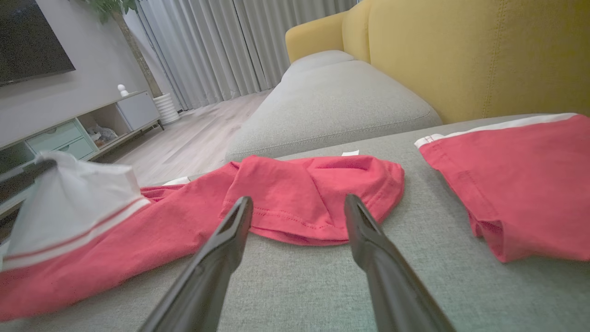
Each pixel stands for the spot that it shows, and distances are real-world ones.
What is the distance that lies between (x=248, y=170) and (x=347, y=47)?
2221mm

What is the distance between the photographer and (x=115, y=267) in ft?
0.656

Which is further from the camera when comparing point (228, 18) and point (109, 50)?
point (228, 18)

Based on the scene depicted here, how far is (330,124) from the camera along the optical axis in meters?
0.548

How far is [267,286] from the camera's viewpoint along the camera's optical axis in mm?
174

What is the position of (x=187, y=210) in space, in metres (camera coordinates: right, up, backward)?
(-0.107, -0.026, -0.226)

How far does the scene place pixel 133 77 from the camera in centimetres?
285.1

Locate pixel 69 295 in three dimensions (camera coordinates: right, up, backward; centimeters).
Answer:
(-20.4, -10.0, -19.5)

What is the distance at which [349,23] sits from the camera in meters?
1.781

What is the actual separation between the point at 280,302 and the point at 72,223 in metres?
0.240

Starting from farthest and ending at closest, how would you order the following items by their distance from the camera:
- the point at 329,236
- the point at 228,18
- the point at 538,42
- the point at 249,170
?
the point at 228,18
the point at 538,42
the point at 249,170
the point at 329,236

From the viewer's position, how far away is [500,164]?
6.91 inches

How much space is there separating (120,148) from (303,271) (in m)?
3.193

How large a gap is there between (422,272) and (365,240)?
0.349 feet

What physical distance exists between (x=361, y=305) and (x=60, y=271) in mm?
268

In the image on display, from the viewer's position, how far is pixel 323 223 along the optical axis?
0.198 metres

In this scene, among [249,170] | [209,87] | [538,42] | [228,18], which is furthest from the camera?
[209,87]

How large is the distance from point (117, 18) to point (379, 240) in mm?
3827

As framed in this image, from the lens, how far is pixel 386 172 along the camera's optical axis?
21.3 centimetres

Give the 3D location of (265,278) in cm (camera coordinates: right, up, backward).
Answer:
(-2.4, -7.5, -18.0)

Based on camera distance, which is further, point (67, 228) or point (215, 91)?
point (215, 91)

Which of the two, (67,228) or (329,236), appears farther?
(67,228)

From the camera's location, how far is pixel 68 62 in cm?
204.1
